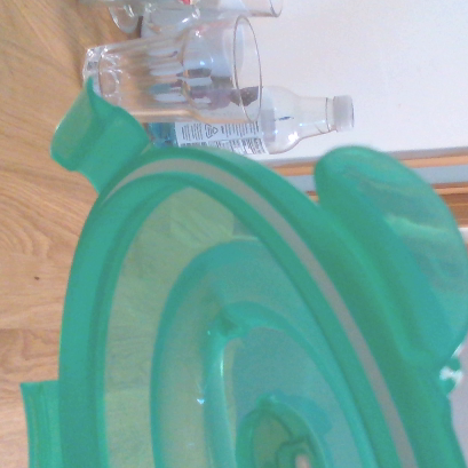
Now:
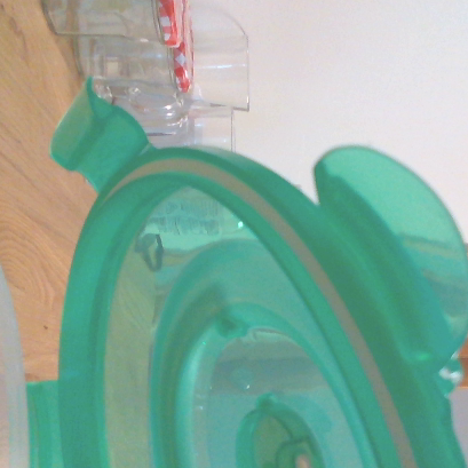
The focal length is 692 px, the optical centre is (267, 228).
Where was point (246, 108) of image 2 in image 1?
[273, 13]
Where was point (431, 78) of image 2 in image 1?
out of view
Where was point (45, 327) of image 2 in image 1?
[34, 278]
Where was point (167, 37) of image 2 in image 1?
out of view
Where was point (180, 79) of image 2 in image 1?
out of view
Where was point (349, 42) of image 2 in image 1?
out of view
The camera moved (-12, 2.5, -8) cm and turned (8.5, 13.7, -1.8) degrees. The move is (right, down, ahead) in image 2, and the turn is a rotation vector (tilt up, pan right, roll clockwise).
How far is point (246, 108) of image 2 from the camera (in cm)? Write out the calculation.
In image 1: (273, 13)
Lens distortion: small
With the camera's turn undone = (273, 13) rotated by (-8.5, -13.7, 1.8) degrees = (112, 116)
Parallax in x = 112 - 246 = -134 px
Pixels from centre = 112 - 267 = -155 px
Depth = (focal length * move right - pixels from centre * move ahead) / parallax = (692 * (-12) - (-155) * (-8)) / (-134) = (-8304 - 1240) / (-134) = -9544 / (-134) = 71.2 cm
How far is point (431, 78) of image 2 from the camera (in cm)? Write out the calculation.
In image 1: out of view, so can't triangulate
Estimated depth ≈ 78.5 cm
